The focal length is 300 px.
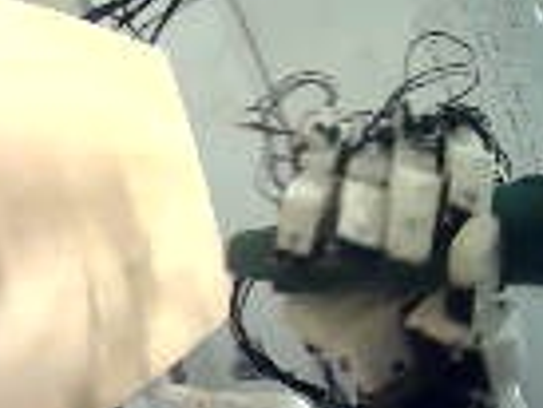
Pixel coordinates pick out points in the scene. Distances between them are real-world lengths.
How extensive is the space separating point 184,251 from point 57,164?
36.3 centimetres

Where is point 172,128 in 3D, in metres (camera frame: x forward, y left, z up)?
(0.731, 0.239, 0.197)

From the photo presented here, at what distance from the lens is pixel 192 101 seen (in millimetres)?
1262

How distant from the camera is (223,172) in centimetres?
127.1

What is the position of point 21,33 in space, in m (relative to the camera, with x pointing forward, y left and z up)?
(0.333, 0.378, 0.311)

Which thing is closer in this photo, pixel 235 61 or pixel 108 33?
pixel 108 33

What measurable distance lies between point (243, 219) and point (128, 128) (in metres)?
0.770

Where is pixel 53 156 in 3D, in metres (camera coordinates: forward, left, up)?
(0.363, 0.319, 0.079)

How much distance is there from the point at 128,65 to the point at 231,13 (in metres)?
0.737

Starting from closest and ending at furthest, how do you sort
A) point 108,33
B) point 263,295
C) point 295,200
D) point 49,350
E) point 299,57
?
1. point 295,200
2. point 49,350
3. point 108,33
4. point 299,57
5. point 263,295

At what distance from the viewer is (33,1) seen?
3.418 ft

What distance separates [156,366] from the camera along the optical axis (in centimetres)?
49.6

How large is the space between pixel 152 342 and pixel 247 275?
0.428 metres

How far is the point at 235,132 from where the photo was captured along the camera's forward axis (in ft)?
4.054

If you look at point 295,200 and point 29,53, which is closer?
point 295,200

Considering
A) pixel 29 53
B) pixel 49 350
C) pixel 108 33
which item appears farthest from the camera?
pixel 108 33

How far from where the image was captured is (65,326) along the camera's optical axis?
0.327 m

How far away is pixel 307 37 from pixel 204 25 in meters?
0.451

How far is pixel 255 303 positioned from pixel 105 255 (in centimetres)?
96.2

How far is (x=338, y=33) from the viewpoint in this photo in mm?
1063

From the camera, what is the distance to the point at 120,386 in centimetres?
40.4

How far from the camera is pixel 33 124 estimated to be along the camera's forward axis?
33.5 cm

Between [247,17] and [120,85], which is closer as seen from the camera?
[120,85]
